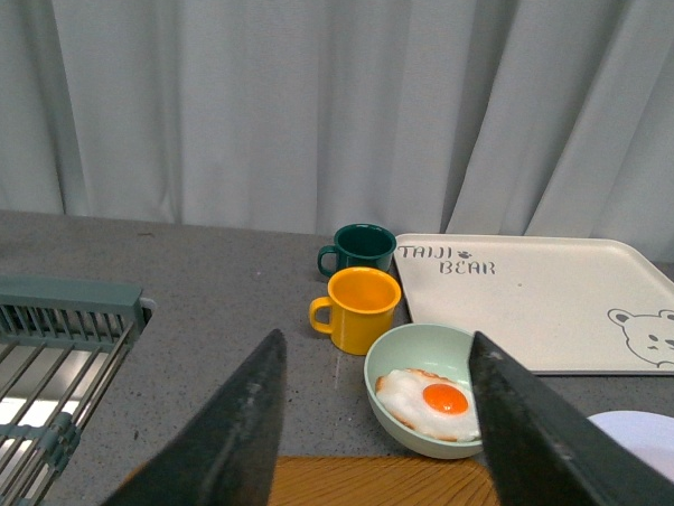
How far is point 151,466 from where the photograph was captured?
0.198 ft

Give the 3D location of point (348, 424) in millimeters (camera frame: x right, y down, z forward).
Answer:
(11, 158, 407)

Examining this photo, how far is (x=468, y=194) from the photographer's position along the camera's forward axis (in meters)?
0.647

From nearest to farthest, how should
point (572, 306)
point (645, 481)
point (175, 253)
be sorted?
point (645, 481)
point (572, 306)
point (175, 253)

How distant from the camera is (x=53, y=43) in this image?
57.7cm

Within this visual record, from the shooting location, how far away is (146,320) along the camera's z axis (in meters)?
0.563

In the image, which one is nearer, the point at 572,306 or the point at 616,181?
the point at 572,306

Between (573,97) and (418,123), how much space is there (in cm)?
20.4

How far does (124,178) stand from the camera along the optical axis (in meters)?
0.655

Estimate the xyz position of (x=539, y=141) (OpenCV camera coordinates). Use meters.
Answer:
(0.276, -0.152, 0.616)

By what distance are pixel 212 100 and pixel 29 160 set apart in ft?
1.004

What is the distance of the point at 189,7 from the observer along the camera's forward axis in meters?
0.529

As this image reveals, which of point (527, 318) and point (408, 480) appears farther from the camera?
point (527, 318)

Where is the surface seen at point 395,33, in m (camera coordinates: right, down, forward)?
(0.070, -0.263, 0.539)

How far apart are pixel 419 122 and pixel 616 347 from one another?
362mm

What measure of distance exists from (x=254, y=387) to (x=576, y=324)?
0.567m

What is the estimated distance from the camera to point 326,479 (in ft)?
1.137

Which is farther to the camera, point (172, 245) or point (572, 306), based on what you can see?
point (172, 245)

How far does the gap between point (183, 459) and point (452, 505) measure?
1.105ft

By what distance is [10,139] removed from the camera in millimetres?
634

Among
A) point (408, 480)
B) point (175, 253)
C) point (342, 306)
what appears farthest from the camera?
point (175, 253)

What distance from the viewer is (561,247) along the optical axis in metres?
0.690
